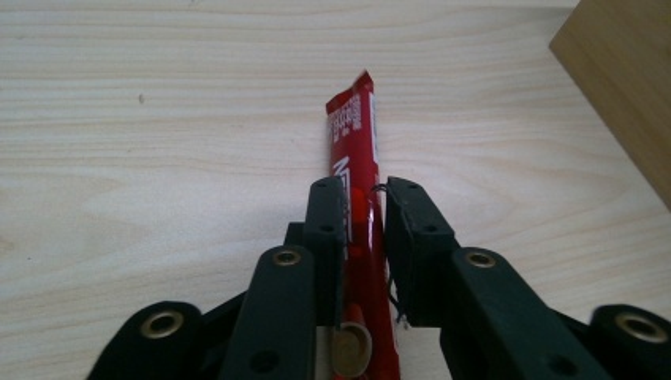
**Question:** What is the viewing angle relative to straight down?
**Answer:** 32°

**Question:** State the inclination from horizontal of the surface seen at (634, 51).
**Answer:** 89°

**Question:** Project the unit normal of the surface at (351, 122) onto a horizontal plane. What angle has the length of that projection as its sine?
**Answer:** 54°

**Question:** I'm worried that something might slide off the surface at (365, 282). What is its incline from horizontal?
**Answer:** 19°

